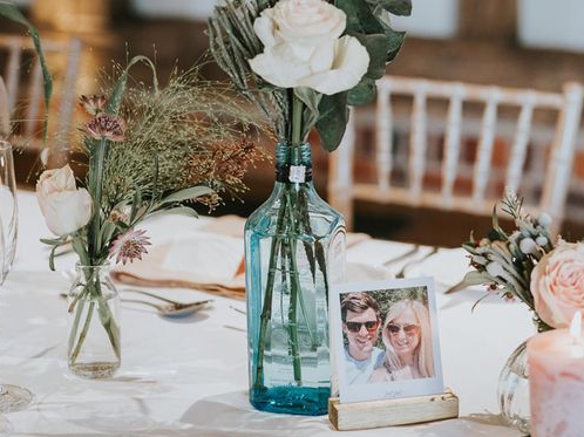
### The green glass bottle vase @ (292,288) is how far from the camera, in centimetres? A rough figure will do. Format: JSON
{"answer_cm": 155}

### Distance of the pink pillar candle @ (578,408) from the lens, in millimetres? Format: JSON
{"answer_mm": 1368}

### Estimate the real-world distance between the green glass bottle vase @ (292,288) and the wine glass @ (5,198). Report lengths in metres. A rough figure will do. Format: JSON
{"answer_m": 0.25}

